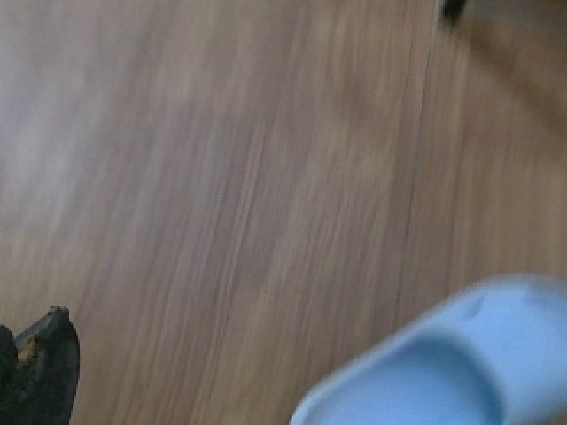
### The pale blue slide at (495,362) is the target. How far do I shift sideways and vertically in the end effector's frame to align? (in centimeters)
right by 13.6 centimeters and down by 29.6 centimeters

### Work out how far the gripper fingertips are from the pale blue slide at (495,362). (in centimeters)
44.3 centimeters

